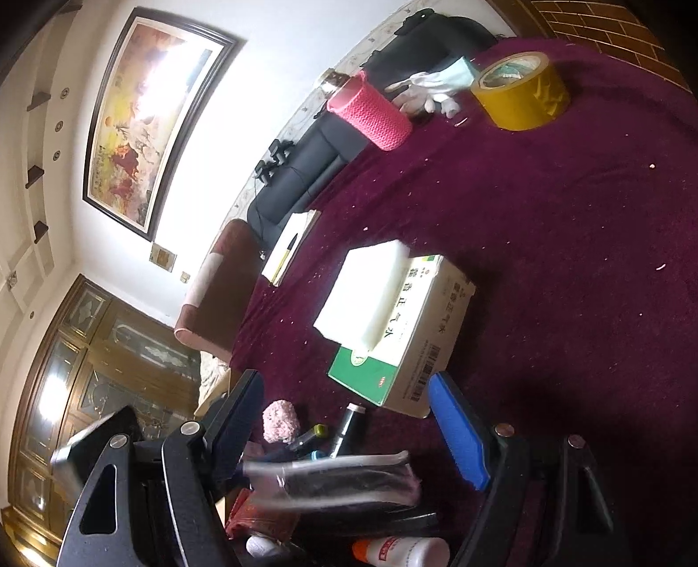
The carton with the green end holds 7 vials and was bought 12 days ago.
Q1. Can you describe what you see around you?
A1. I'm looking across a surface covered in dark maroon cloth, with a carton, a white block, a roll of tape, a pink knitted holder and a cluster of small items near my gripper. Behind it are dark seating, a white wall with decoration and wooden doors with glass panels. The view is tilted, so the room appears slanted.

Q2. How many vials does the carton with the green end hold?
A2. 7 vials.

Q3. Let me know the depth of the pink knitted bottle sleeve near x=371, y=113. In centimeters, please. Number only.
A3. 39.3

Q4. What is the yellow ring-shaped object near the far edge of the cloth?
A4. It is a roll of tape.

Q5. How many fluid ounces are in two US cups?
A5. There are 16 US fluid ounces in two US cups.

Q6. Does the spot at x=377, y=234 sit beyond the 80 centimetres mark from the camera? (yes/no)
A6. no

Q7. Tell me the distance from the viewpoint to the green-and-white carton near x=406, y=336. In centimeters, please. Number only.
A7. 15.9

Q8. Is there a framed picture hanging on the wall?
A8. Yes, a framed picture hangs on the wall.

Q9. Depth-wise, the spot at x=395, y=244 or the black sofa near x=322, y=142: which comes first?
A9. spot at x=395, y=244

